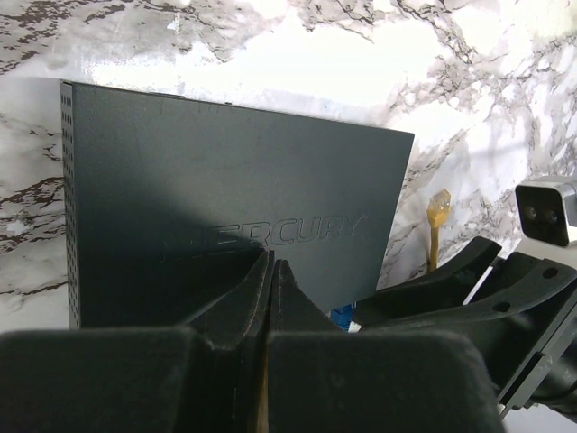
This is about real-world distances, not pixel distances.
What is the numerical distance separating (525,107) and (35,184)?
385mm

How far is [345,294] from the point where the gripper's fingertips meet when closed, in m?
0.065

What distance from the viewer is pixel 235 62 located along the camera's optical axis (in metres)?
0.141

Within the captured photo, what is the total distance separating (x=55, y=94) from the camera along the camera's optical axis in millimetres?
108

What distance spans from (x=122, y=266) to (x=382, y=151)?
0.129 m

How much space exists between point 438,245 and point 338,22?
0.698 ft

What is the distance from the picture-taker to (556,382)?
0.213 metres

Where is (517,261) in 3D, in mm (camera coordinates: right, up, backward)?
(150, -27, -232)

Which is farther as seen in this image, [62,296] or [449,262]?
[449,262]

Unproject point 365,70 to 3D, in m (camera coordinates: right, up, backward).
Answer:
(0.040, 0.080, -0.187)

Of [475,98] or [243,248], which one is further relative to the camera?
[475,98]

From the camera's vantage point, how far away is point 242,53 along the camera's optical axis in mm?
142

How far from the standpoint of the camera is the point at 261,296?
0.095 m

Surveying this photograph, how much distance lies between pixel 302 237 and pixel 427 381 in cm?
13.1

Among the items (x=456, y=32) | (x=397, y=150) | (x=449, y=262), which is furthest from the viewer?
(x=449, y=262)

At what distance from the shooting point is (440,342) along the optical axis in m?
0.032

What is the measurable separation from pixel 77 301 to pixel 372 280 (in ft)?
0.504

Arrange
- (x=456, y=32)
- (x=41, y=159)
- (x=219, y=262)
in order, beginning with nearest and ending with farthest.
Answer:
1. (x=41, y=159)
2. (x=219, y=262)
3. (x=456, y=32)

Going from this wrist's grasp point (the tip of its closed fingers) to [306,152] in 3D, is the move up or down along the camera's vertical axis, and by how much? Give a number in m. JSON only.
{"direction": "up", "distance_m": 0.047}

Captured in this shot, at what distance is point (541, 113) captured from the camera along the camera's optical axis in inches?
14.16

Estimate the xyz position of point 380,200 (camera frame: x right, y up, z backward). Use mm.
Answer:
(48, 11, -189)

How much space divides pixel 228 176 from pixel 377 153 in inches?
3.27

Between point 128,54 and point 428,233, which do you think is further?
point 428,233

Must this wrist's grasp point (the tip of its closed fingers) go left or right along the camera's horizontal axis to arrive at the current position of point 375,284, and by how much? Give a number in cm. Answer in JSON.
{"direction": "right", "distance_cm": 5.8}

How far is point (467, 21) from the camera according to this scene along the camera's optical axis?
0.753 ft

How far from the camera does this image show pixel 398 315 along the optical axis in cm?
24.0

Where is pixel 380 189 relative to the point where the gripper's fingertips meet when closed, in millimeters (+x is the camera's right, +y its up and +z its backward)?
(53, 35, -36)
